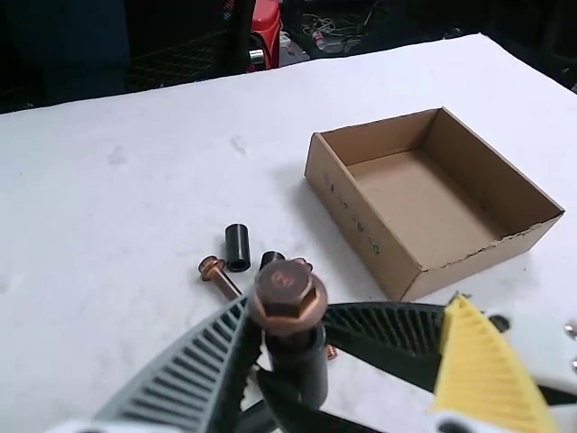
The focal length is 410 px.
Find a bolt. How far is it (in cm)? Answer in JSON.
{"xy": [286, 291], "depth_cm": 12.1}
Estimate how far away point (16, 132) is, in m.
0.447
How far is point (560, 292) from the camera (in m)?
0.371
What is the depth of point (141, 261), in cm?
34.7
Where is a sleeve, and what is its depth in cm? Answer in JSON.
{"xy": [305, 362], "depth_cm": 13.0}
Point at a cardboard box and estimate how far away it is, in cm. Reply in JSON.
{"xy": [356, 221], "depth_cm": 36.5}
